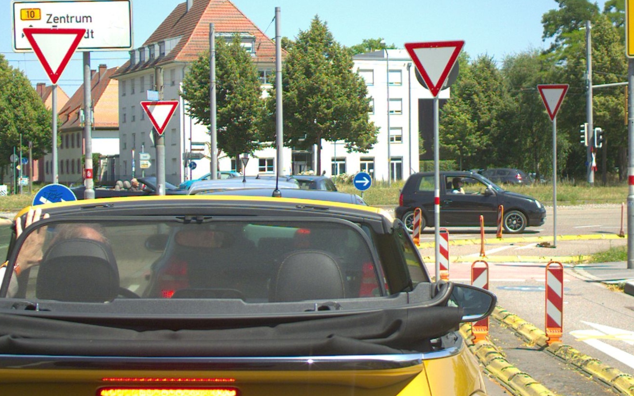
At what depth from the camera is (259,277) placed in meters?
4.65

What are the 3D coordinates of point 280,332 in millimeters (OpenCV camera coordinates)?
(-86, 309, 3820)

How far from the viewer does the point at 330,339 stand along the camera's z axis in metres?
3.75

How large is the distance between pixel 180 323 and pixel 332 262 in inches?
31.9

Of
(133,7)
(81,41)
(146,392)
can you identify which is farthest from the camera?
(133,7)

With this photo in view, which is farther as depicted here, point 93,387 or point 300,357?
point 300,357

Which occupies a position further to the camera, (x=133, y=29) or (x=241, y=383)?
(x=133, y=29)

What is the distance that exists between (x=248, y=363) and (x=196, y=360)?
0.39 feet

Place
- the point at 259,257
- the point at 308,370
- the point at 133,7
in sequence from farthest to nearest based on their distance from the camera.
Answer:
the point at 133,7
the point at 259,257
the point at 308,370

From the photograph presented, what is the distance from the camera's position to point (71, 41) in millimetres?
21295

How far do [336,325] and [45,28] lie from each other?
17.1m

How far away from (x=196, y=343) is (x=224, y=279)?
2.87 feet

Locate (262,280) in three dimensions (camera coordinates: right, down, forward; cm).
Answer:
(-15, 23, 464)

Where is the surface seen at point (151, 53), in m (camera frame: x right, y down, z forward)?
(-2.55, -2.20, 25.42)

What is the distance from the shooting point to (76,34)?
21221mm

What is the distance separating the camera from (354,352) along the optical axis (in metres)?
3.70

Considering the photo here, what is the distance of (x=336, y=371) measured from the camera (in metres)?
3.66

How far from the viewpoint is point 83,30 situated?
21293mm

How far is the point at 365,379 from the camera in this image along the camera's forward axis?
146 inches

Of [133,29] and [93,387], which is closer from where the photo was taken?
[93,387]

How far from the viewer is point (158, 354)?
3.70 m

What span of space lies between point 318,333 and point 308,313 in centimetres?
84

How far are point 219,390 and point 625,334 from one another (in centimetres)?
1330
